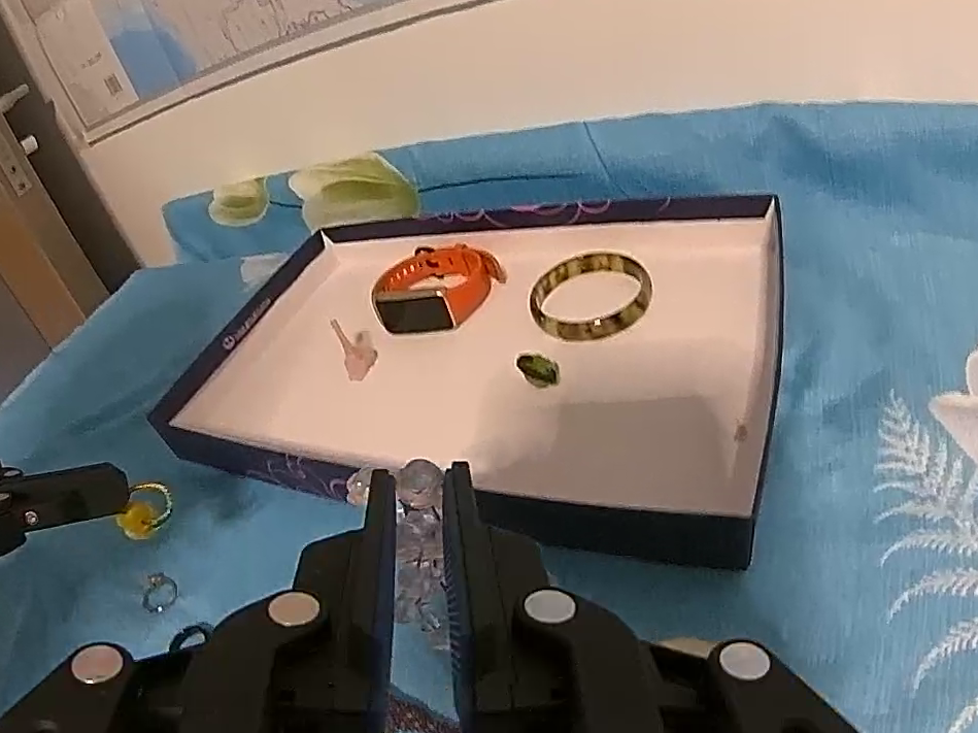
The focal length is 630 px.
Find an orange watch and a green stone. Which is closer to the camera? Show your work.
Orange watch: pixel (412, 304), depth ≈ 33.0 cm
Green stone: pixel (539, 369), depth ≈ 27.1 cm
Comparison: 27.1 < 33.0
Closer to the camera: green stone
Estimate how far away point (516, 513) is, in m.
0.206
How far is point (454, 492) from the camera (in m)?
0.110
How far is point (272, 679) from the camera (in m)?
0.065
